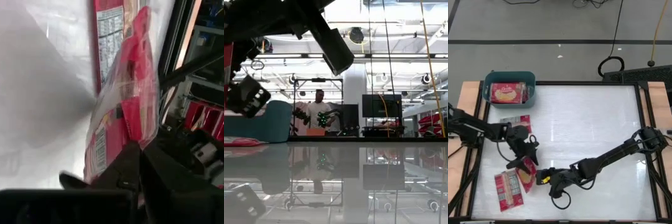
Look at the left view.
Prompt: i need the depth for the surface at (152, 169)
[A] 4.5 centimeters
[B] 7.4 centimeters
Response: [B]

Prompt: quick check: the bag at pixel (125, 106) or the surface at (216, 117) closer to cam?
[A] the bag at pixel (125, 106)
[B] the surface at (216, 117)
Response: [A]

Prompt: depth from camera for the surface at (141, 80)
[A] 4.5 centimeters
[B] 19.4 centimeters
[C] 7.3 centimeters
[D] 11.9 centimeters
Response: [D]

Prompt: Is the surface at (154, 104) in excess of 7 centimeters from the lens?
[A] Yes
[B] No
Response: [A]

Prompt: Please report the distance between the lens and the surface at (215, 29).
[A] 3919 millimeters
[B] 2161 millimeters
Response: [B]

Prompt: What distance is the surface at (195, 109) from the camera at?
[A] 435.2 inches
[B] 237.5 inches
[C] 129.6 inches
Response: [C]

